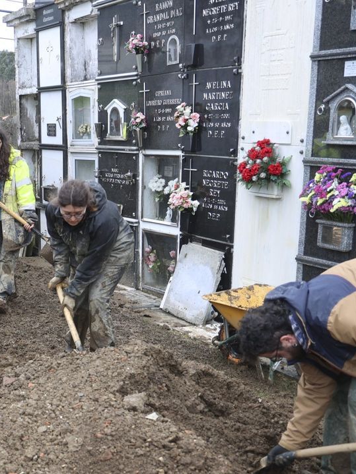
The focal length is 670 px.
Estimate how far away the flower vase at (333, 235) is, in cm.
516.8
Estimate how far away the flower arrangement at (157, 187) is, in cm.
743.8
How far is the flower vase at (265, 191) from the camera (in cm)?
589.1
